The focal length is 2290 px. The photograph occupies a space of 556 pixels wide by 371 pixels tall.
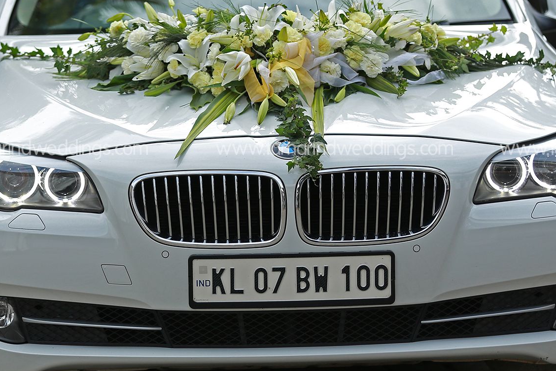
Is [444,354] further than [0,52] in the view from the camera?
No

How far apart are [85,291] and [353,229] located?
27.8 inches

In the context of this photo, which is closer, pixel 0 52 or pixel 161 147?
pixel 161 147

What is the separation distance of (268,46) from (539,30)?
1.52m

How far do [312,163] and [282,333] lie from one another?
19.8 inches

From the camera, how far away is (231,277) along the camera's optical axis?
5.80 meters

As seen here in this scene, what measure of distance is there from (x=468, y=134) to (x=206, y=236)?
75 centimetres

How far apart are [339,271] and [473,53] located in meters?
1.44

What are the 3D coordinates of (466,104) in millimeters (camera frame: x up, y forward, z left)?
(223, 6331, -522)

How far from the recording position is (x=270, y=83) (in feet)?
20.9

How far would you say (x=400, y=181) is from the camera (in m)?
5.83

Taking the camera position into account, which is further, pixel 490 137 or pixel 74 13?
pixel 74 13

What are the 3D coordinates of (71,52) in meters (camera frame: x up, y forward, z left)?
(0.42, 7.20, 0.65)

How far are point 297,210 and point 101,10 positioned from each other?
2.47 metres

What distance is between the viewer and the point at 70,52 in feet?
23.6

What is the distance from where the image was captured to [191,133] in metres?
5.94

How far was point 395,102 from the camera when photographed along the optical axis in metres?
6.35

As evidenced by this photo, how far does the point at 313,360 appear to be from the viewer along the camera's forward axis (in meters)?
5.96

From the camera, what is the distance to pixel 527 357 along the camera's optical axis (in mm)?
6132

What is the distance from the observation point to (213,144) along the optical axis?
5.89m

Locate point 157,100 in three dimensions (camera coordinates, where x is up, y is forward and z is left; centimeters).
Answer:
(24, 645, 34)
